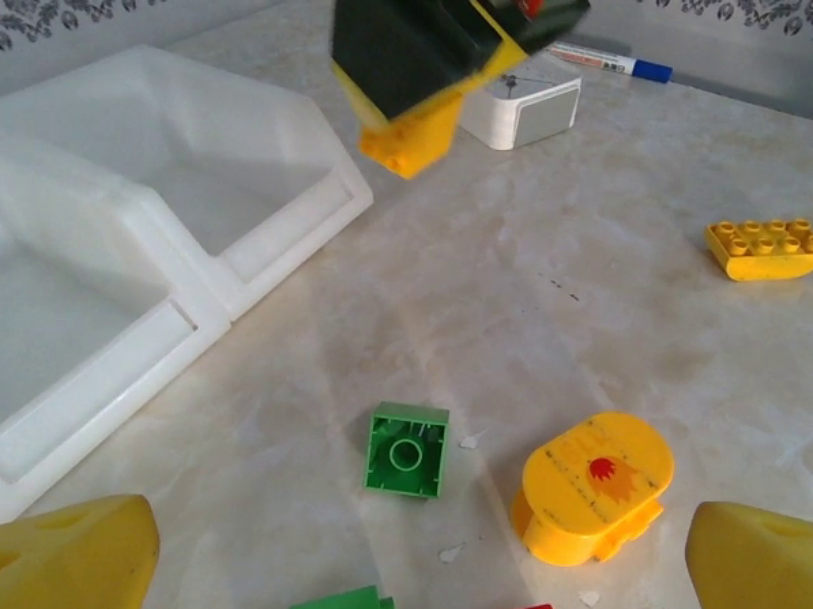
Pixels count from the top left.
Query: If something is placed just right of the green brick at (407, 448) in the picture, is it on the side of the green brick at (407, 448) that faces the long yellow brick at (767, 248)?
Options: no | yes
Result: yes
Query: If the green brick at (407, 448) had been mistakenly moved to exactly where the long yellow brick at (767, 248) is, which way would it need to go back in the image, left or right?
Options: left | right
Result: left
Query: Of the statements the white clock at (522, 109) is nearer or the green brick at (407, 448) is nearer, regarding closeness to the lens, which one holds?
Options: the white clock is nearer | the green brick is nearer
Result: the green brick is nearer
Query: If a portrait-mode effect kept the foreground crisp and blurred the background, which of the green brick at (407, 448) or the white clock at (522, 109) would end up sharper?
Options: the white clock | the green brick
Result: the green brick
